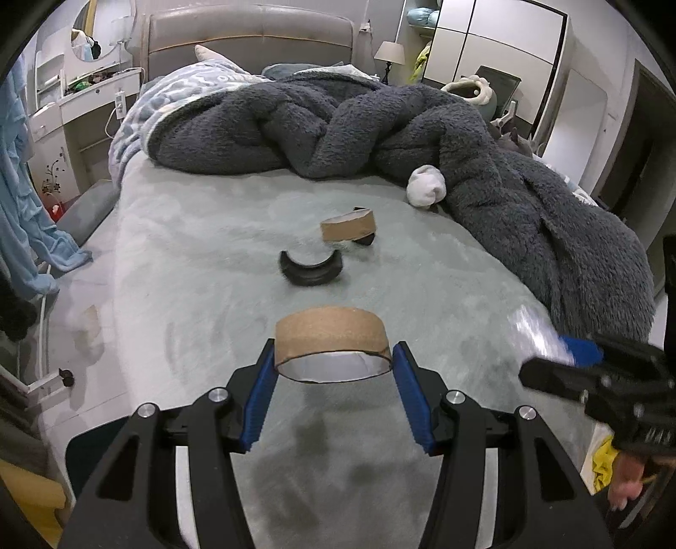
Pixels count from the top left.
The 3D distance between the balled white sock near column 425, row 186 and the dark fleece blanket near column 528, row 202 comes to 0.16 meters.
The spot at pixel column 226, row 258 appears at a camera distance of 0.22 meters.
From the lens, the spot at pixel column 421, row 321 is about 0.21 meters away.
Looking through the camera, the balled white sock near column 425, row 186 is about 0.30 meters away.
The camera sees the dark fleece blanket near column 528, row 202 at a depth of 0.27 meters.
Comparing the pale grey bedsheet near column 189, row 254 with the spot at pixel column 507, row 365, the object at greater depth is the pale grey bedsheet near column 189, row 254.
